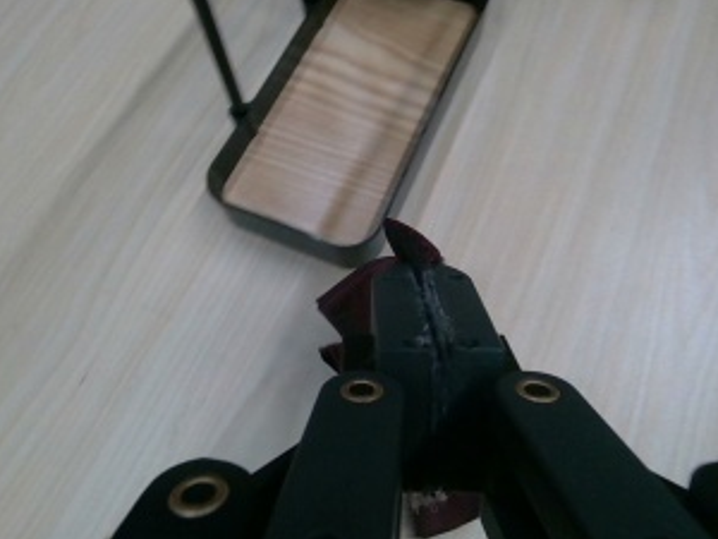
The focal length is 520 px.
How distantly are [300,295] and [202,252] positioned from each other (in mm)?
63

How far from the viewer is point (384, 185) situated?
0.292m

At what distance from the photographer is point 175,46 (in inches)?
13.86

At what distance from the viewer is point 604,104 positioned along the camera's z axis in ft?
1.025

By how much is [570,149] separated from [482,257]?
0.291ft

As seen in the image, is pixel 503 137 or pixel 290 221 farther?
pixel 503 137

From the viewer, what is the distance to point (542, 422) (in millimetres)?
68

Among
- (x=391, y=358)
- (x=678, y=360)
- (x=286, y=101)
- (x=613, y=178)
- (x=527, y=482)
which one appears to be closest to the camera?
(x=527, y=482)

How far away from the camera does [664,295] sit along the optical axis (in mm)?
266

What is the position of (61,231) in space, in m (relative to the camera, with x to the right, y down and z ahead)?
(-0.174, -0.022, 0.306)

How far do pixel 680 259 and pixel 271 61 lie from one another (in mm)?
273

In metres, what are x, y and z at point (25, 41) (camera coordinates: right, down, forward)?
(-0.232, -0.158, 0.365)

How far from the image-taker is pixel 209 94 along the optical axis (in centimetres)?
33.5

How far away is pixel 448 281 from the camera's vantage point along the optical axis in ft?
0.382

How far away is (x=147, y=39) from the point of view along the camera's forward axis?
356mm

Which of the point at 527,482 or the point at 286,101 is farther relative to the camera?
the point at 286,101

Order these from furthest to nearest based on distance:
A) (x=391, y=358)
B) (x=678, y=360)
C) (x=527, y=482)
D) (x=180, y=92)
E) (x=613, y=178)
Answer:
1. (x=180, y=92)
2. (x=613, y=178)
3. (x=678, y=360)
4. (x=391, y=358)
5. (x=527, y=482)

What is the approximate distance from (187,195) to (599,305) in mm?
238

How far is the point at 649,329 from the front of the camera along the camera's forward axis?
0.855ft

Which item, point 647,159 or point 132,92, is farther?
point 132,92

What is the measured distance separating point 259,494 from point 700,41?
390 millimetres

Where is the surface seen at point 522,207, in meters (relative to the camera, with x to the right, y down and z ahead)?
(0.092, -0.035, 0.291)

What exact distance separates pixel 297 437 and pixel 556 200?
190 millimetres
